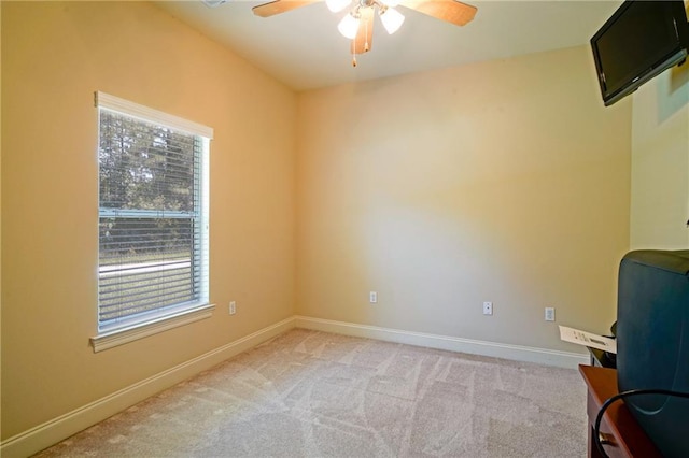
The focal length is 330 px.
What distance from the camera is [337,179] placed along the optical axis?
12.3 feet

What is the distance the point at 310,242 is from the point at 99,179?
7.22ft

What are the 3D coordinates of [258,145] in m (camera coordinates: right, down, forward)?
(-0.86, -0.84, 3.36)

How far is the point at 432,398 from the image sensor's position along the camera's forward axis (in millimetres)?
2326

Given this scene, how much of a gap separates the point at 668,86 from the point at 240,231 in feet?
10.8

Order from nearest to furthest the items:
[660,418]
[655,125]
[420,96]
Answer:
[660,418] → [655,125] → [420,96]

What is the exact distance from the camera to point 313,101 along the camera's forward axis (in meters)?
3.87

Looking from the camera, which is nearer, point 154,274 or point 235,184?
point 154,274

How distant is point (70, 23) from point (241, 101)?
1361mm

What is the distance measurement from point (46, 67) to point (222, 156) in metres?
1.26

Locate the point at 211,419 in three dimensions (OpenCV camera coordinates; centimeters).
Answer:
(-82, 118, 205)

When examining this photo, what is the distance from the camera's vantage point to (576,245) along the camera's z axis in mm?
2842

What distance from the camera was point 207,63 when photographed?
9.04ft

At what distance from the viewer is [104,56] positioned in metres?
2.08

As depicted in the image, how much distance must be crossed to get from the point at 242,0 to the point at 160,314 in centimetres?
232

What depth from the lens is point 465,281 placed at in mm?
3197

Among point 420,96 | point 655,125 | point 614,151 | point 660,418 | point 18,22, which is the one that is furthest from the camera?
point 420,96

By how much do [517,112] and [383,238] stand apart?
1.70 meters

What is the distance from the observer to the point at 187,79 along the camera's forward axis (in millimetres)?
2607

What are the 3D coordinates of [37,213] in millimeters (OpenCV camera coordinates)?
(-1651, -84, 1791)

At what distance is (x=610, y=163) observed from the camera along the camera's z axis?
2.72 m

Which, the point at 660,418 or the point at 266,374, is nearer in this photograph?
the point at 660,418

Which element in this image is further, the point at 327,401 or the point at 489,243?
the point at 489,243
